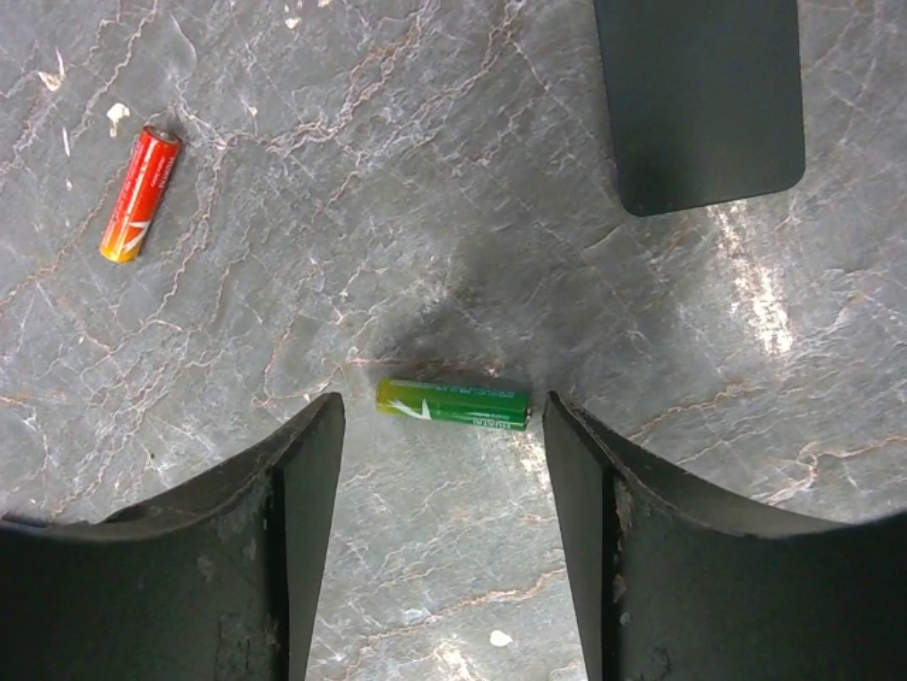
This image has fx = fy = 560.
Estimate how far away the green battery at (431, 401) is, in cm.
16.4
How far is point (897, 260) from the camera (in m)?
0.121
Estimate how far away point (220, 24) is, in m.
0.148
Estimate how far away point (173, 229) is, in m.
0.171
